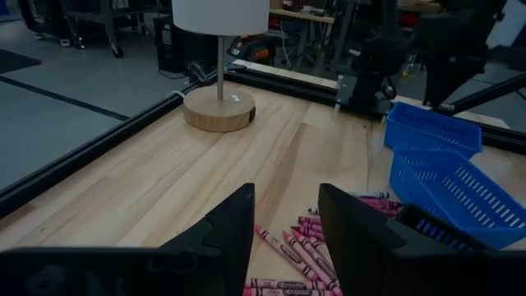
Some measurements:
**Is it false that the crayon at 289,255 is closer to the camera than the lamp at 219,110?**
no

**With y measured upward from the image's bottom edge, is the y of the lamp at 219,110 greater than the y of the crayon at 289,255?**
yes

